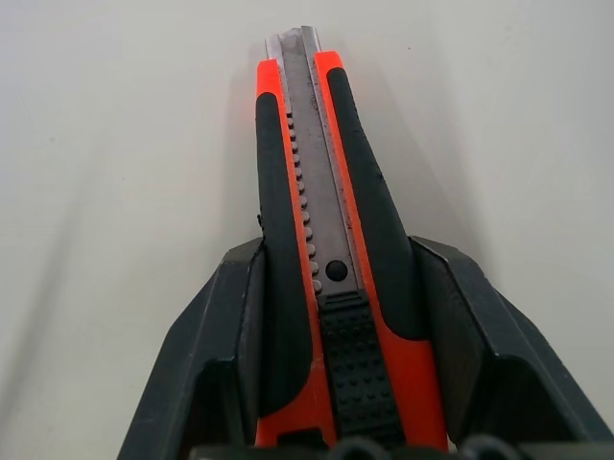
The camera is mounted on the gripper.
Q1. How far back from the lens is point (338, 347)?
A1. About 7.7 cm

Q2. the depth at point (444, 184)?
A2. About 11.2 cm

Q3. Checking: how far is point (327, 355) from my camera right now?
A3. About 7.7 cm

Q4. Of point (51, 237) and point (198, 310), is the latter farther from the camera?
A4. No

